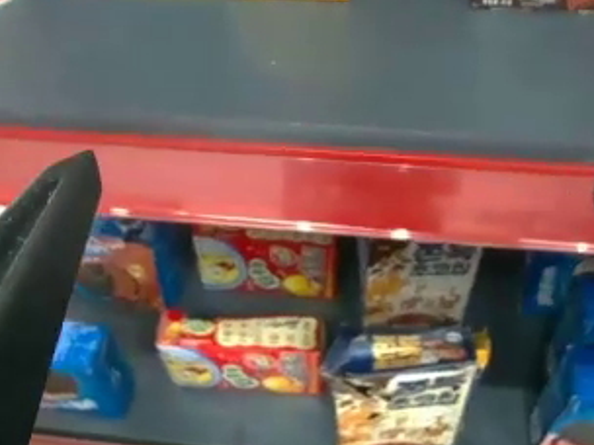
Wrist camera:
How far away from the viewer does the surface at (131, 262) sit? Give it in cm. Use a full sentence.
The surface at (131, 262) has a depth from the camera of 68 cm.
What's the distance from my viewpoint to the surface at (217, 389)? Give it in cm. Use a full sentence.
In this image, the depth of the surface at (217, 389) is roughly 67 cm.
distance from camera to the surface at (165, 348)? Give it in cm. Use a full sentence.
The distance between the lens and the surface at (165, 348) is 62 cm.
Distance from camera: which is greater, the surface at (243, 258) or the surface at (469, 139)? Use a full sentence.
For the surface at (243, 258) versus the surface at (469, 139), the deeper object is the surface at (243, 258).
